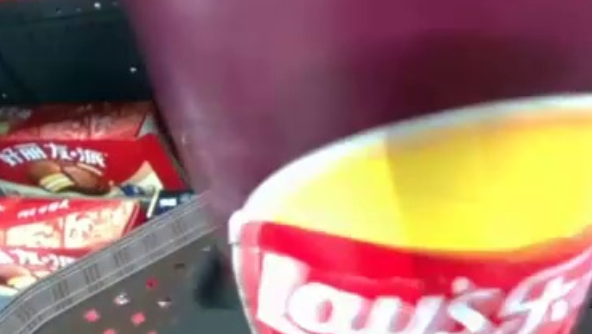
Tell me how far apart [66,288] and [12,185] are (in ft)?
1.814

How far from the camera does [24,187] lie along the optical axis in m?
0.676

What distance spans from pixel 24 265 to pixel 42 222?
2.20 inches

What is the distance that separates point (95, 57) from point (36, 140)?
11.8 centimetres

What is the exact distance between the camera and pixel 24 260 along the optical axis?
54.3cm

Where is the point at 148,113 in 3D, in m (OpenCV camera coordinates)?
(-0.165, -0.061, 0.612)

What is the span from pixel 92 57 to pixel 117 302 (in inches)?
20.43

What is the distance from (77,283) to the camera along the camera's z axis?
7.67 inches

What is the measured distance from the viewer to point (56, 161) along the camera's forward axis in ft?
2.079

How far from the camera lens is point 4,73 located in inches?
26.90

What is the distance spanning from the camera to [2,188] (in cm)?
68.8

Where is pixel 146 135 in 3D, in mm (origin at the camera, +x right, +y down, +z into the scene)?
(-161, -34, 591)

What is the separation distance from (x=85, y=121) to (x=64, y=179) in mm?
83

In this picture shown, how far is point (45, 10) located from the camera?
62.0 cm

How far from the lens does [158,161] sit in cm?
60.9

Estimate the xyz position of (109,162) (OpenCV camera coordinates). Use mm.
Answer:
(-209, -4, 620)

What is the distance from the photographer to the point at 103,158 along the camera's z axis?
61.5 cm
